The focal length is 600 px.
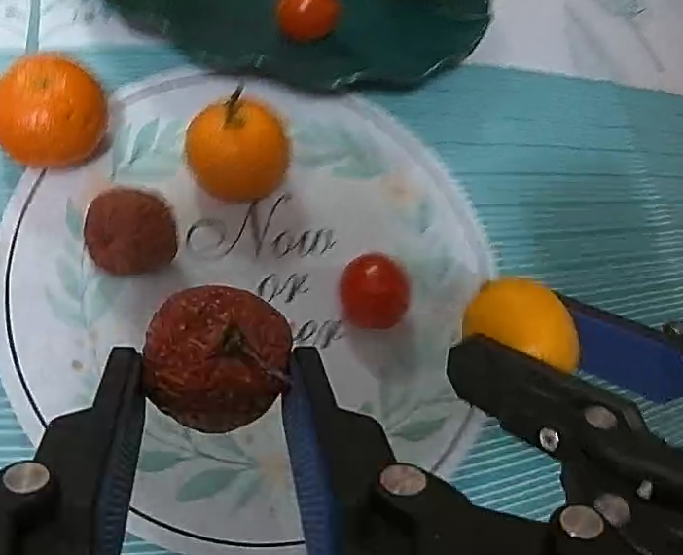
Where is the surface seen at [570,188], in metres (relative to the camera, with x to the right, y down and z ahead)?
(0.121, -0.042, 0.294)

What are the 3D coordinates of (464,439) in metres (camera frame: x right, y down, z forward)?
(0.049, 0.062, 0.224)

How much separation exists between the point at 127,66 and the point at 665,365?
0.232 metres

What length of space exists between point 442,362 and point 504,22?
217 millimetres

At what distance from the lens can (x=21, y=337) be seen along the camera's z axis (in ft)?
0.595

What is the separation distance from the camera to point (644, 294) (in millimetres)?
286

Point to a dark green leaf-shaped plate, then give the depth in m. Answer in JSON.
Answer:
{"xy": [420, 42], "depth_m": 0.283}

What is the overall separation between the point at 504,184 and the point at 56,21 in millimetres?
223

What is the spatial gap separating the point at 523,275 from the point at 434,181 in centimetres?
5.8

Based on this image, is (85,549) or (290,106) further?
(290,106)

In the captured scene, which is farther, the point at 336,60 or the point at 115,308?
the point at 336,60

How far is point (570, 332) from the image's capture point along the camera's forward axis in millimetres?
151

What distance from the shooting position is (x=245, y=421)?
0.388 ft

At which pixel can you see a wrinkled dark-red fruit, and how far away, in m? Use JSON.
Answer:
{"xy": [217, 357], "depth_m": 0.110}

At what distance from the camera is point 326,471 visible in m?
0.088

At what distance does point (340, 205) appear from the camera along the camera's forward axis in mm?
242

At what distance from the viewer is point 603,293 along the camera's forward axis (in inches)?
10.85

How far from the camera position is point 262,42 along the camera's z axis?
0.253 m

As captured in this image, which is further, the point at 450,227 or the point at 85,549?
the point at 450,227
